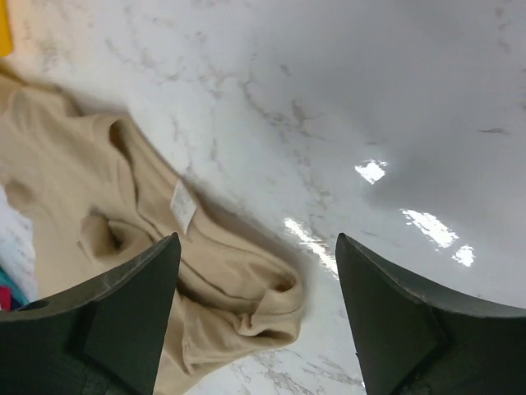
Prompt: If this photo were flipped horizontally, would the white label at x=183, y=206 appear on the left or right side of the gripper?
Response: Right.

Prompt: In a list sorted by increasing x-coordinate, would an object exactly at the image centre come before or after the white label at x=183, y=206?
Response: After.

